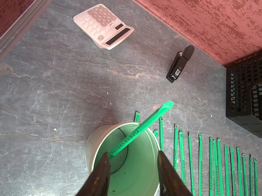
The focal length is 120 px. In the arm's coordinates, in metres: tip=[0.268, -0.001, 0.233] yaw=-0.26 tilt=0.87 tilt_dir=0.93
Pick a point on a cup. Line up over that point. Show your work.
Cup: at (137, 173)
Going straight down, the gripper lands at: (96, 140)
Offset right in the image ≈ 0.067 m
Offset up in the image ≈ -0.052 m
Image right, in the arm's axes = (cos(yaw), sin(yaw)) = (cos(-0.26), sin(-0.26)) = (0.966, -0.257)
Image up, in the arm's axes = (-sin(yaw), cos(yaw)) = (0.257, 0.966)
Move = offset right × image right + offset up × image up = 0.067 × (0.966, -0.257) + (-0.052) × (0.257, 0.966) = (0.051, -0.067) m
New position = tip + move = (0.268, -0.001) + (0.051, -0.067) = (0.319, -0.068) m
Distance to move = √(0.051² + (-0.067)²) = 0.084 m
Already lined up (within 0.02 m)? 0.084 ≥ 0.02, so no
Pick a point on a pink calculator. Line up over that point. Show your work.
Pink calculator: at (102, 26)
Going straight down, the gripper lands at: (96, 140)
Offset right in the image ≈ -0.013 m, after correcting for the viewing angle (in raw pixels, the point is right of the landing spot)
Offset up in the image ≈ 0.299 m
Image right, in the arm's axes = (cos(yaw), sin(yaw)) = (cos(-0.26), sin(-0.26)) = (0.966, -0.257)
Image up, in the arm's axes = (-sin(yaw), cos(yaw)) = (0.257, 0.966)
Move = offset right × image right + offset up × image up = -0.013 × (0.966, -0.257) + 0.299 × (0.257, 0.966) = (0.064, 0.292) m
New position = tip + move = (0.268, -0.001) + (0.064, 0.292) = (0.332, 0.291) m
Distance to move = √(0.064² + 0.292²) = 0.299 m
Already lined up (within 0.02 m)? 0.299 ≥ 0.02, so no
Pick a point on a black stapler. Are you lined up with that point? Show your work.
Black stapler: at (180, 64)
Going straight down, the gripper lands at: (96, 140)
Offset right in the image ≈ 0.259 m
Offset up in the image ≈ 0.228 m
Image right, in the arm's axes = (cos(yaw), sin(yaw)) = (cos(-0.26), sin(-0.26)) = (0.966, -0.257)
Image up, in the arm's axes = (-sin(yaw), cos(yaw)) = (0.257, 0.966)
Move = offset right × image right + offset up × image up = 0.259 × (0.966, -0.257) + 0.228 × (0.257, 0.966) = (0.309, 0.154) m
New position = tip + move = (0.268, -0.001) + (0.309, 0.154) = (0.577, 0.153) m
Distance to move = √(0.309² + 0.154²) = 0.345 m
Lined up (within 0.02 m)? 0.345 ≥ 0.02, so no
